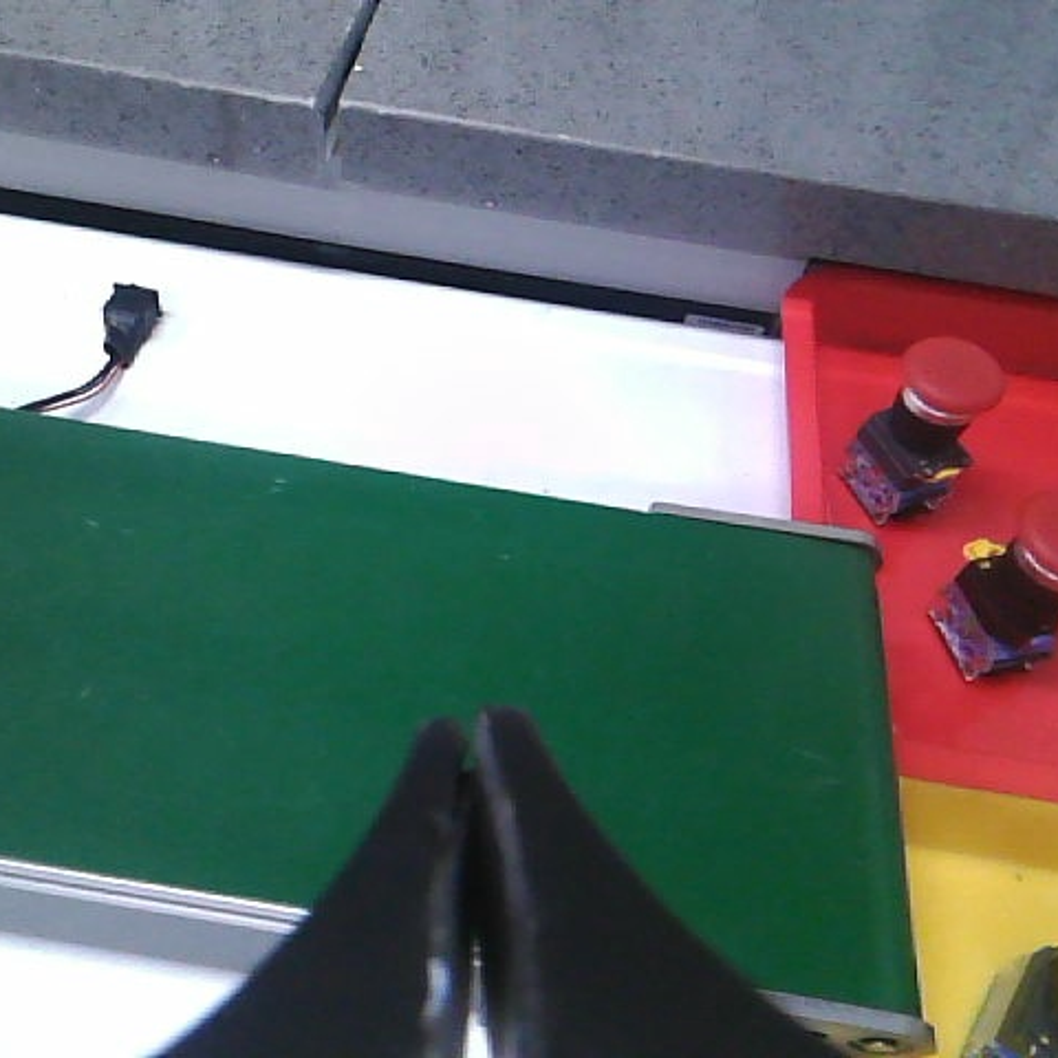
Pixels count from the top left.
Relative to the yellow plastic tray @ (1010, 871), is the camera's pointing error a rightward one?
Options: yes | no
no
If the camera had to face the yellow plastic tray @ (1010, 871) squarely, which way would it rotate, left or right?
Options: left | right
right
